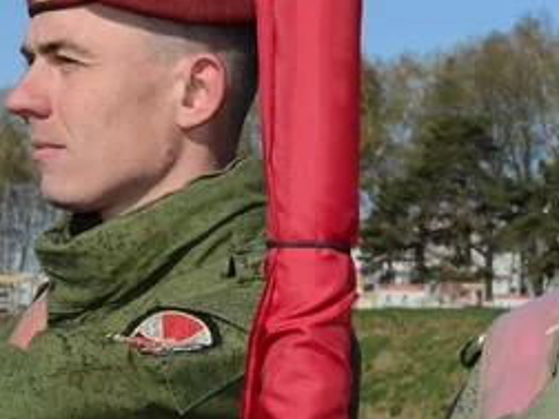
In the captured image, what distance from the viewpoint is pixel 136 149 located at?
2.94 m

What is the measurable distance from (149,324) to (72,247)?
32 cm

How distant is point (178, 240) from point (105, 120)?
0.82 ft

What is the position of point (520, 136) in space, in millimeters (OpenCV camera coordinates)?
(8925, -2716, 62815)

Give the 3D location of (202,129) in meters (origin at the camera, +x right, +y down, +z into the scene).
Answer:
(-0.14, -0.14, 3.02)

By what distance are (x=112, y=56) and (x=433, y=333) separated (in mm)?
24315

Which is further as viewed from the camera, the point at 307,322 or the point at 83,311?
the point at 83,311

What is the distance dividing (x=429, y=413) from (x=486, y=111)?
131 ft

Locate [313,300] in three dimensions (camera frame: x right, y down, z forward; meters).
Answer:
(0.04, 0.11, 2.05)

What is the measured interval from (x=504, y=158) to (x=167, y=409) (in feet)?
201

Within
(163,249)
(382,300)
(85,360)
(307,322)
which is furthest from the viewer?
(382,300)

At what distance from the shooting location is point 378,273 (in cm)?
6733

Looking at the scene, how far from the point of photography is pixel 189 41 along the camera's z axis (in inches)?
118

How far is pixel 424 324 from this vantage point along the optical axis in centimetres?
2748

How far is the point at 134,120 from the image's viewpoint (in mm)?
2939

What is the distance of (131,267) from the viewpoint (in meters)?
2.84

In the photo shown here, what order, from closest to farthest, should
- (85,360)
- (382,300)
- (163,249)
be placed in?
(85,360) → (163,249) → (382,300)

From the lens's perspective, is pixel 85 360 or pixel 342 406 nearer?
pixel 342 406

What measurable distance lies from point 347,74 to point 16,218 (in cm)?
6363

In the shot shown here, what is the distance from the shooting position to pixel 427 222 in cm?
6343

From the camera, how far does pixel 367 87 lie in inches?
2559

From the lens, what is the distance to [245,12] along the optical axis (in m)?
3.06
